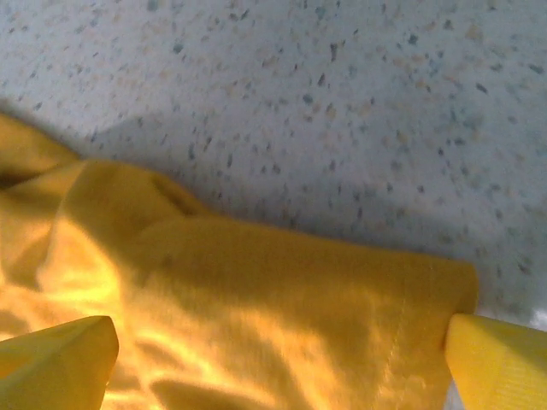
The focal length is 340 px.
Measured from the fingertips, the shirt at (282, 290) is 1.2 cm away.
